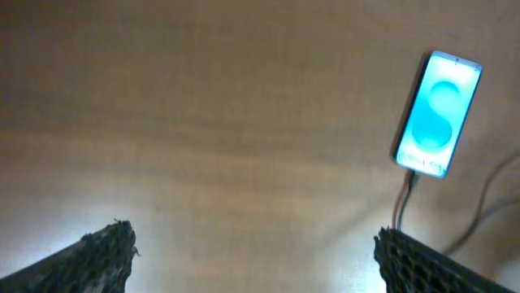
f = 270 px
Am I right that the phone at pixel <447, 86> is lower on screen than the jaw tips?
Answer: No.
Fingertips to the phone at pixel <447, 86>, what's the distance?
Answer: Around 38.7 centimetres.
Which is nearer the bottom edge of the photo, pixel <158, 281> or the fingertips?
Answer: Pixel <158, 281>.
